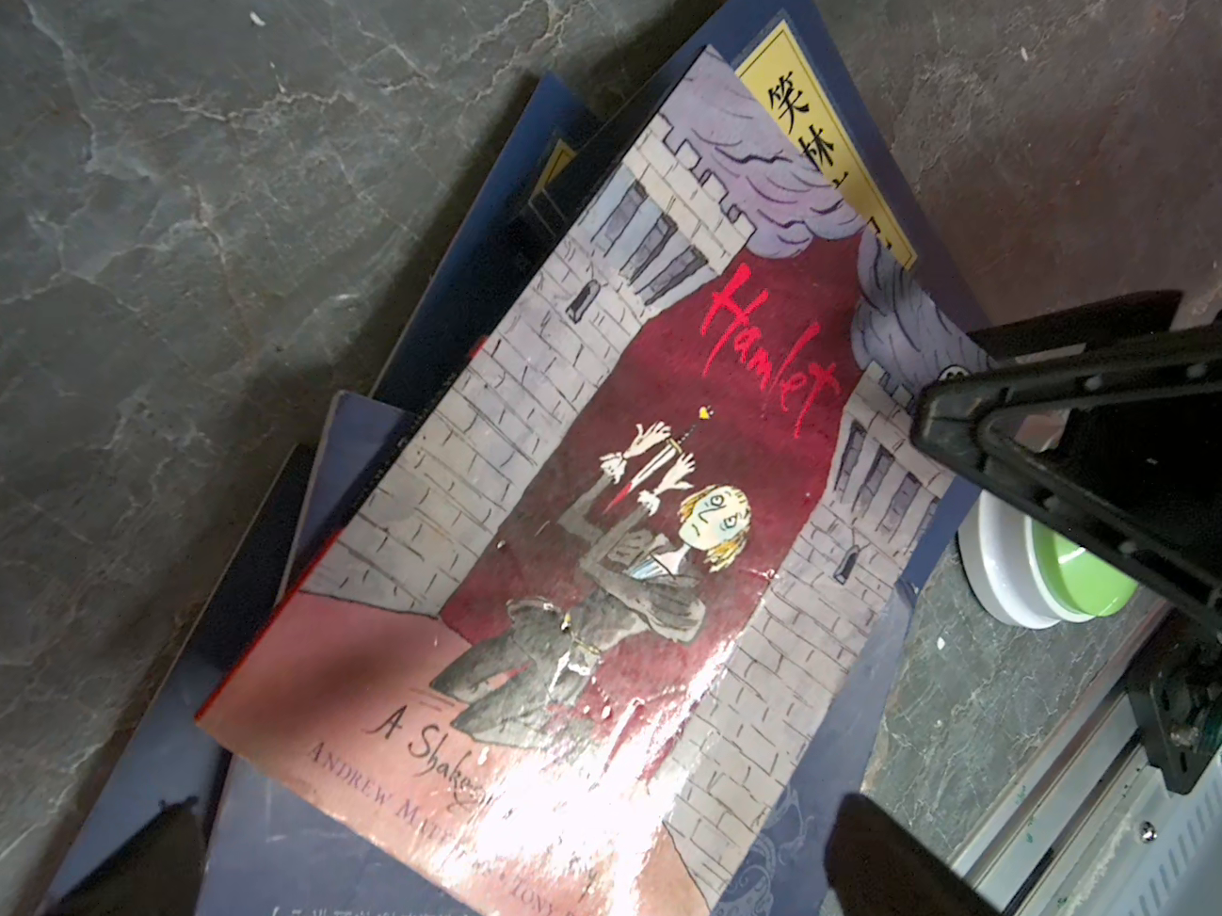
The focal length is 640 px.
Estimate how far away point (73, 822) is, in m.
0.145
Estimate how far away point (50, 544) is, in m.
0.144
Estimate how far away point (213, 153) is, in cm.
15.9
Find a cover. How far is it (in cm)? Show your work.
Location: (538, 682)
Endpoints: (419, 869), (888, 247)
Apparent span = sqrt((888 - 419)**2 + (869 - 247)**2) = 779 px
True span ~ 19.8 cm
Depth = focal length * true span / apparent span = 640 * 19.8 / 779 = 16.3 cm
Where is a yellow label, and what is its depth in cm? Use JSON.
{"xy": [778, 78], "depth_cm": 20.6}
